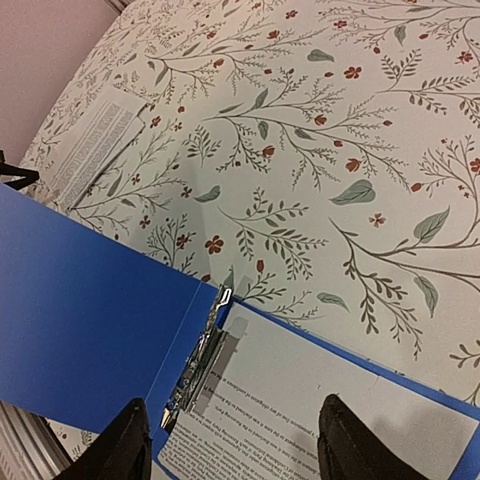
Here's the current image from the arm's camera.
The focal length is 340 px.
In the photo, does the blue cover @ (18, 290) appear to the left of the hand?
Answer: Yep.
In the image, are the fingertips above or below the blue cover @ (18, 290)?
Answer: The fingertips appear below the blue cover @ (18, 290) in the image.
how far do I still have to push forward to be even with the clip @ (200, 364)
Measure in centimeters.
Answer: Close to 11.9 centimetres.
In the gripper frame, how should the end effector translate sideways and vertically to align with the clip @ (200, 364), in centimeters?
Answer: You'd move 2.2 centimetres left and 10.0 centimetres down.
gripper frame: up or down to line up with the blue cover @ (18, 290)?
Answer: You'd move down.
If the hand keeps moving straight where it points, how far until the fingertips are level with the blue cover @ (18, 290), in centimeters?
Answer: The blue cover @ (18, 290): 11.7 centimetres.
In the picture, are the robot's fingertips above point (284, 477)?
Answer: Yep.
